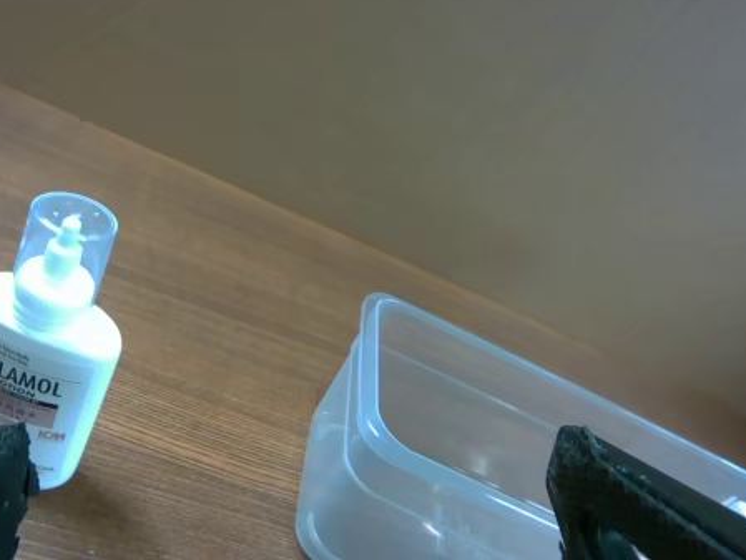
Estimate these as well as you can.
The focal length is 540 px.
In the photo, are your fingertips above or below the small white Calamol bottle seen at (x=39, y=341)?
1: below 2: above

1

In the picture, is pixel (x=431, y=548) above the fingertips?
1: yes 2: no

2

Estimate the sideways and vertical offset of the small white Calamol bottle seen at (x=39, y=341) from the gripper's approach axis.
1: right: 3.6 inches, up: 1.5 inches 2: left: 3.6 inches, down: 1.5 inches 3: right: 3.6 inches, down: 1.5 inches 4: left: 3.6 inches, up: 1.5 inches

2

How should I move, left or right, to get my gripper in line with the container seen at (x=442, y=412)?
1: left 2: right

2

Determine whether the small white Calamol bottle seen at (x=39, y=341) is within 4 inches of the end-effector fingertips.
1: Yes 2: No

2

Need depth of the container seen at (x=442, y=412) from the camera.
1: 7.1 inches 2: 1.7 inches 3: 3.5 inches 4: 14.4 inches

4

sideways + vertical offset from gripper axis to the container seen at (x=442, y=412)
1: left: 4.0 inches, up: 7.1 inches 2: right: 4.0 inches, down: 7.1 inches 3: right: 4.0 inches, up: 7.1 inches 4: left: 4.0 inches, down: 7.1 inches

2

